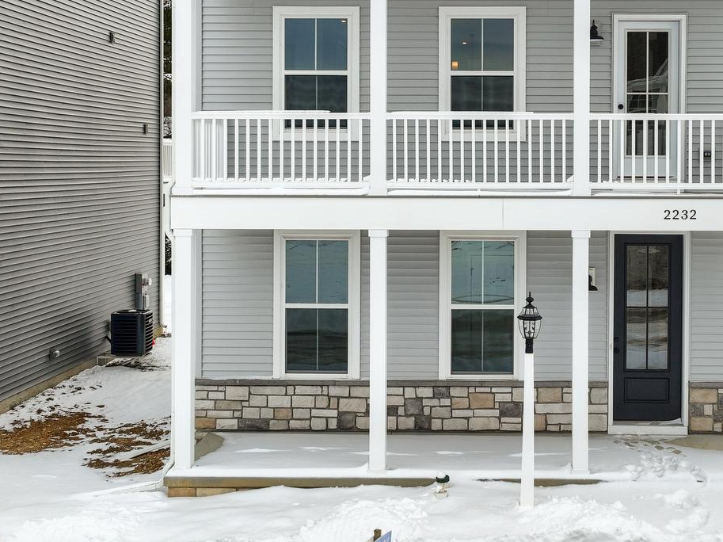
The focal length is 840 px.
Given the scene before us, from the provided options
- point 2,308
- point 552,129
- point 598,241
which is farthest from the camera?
point 2,308

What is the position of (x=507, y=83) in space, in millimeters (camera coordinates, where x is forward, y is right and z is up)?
(10346, 1837, 2367)

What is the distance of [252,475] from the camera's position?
30.7 ft

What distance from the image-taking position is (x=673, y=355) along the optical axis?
34.2 ft

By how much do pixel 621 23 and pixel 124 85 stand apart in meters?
10.3

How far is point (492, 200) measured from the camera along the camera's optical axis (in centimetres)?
894

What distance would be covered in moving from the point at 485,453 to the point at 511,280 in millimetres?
2139

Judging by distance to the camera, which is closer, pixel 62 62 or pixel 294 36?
pixel 294 36

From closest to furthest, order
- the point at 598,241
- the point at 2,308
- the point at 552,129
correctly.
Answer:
the point at 552,129 → the point at 598,241 → the point at 2,308

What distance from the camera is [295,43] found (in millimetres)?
10687

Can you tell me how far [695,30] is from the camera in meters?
9.86

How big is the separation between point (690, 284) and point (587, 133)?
2.92 meters

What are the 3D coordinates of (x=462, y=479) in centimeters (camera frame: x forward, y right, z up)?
(917, 109, -217)

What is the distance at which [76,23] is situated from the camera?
14.8 m

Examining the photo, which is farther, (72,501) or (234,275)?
(234,275)

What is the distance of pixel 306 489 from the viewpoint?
9355mm

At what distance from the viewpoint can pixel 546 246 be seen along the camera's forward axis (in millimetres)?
10471

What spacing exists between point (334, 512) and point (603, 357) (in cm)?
400

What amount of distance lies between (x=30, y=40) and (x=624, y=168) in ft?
30.2

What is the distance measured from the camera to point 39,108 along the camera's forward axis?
13785mm

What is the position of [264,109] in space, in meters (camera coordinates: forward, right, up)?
(10.94, -1.23, 2.09)

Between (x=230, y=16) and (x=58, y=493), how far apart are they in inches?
226

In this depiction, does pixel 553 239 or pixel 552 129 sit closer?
pixel 552 129
